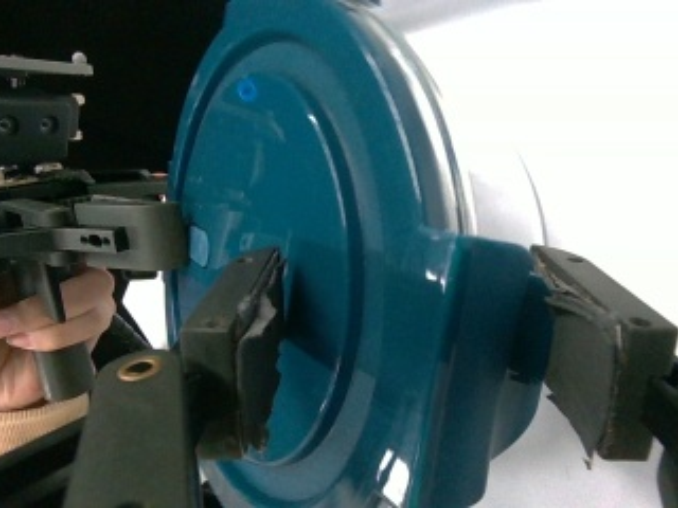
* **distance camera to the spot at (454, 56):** 203 millimetres
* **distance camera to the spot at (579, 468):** 122 millimetres
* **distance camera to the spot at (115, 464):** 52 millimetres
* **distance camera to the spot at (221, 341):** 70 millimetres
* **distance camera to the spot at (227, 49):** 134 millimetres
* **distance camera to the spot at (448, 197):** 76 millimetres
